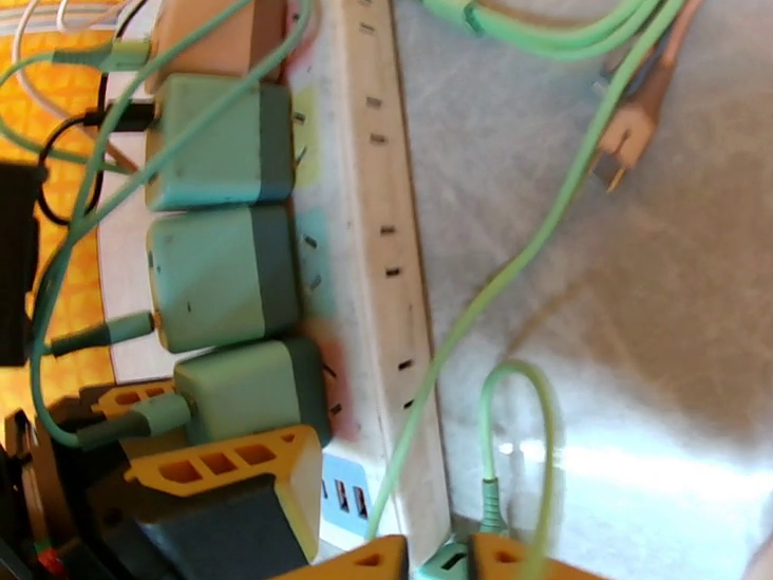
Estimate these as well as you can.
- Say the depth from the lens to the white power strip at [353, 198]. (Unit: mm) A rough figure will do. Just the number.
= 127
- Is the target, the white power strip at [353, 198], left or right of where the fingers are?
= left
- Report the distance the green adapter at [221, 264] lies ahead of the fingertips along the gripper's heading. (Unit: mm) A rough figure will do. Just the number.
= 60
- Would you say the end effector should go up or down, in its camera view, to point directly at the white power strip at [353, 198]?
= up
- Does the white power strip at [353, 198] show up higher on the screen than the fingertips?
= Yes
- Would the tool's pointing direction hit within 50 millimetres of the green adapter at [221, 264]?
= No
